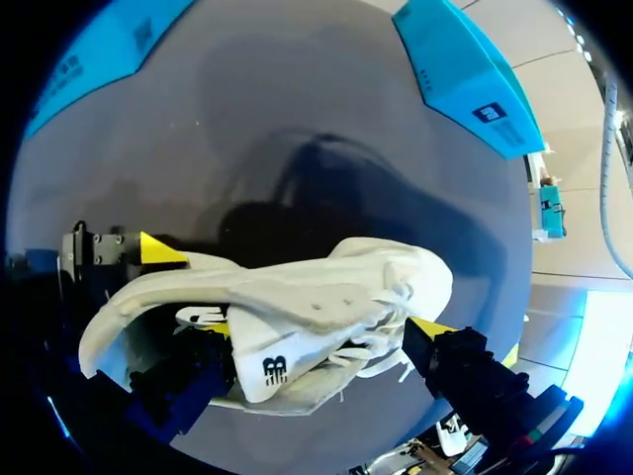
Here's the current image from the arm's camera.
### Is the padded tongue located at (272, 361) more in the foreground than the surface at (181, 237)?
Yes

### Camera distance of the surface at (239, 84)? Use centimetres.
Around 15.0 cm

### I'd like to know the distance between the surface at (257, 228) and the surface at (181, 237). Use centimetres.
Around 6.8 cm

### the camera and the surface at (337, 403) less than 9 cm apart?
No

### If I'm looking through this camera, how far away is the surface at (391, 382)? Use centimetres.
Around 23.0 cm

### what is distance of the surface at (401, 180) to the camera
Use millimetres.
Around 224 mm

